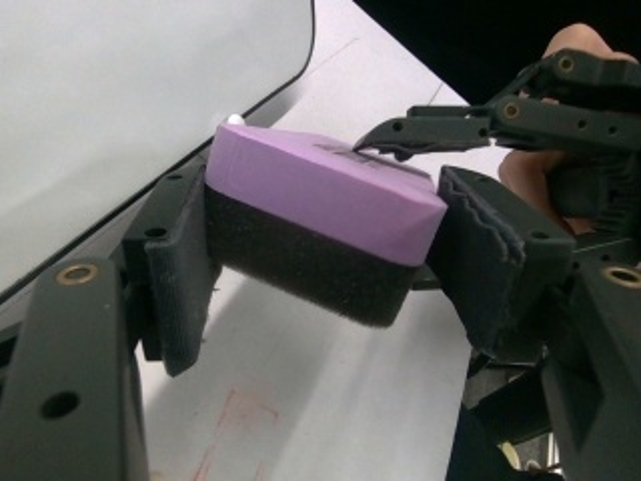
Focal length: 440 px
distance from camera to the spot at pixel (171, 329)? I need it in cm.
about 8.1 cm
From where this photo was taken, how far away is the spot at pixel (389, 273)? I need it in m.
about 0.093 m
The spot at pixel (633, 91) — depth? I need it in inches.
about 5.6 in
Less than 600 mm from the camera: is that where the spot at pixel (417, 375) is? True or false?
true
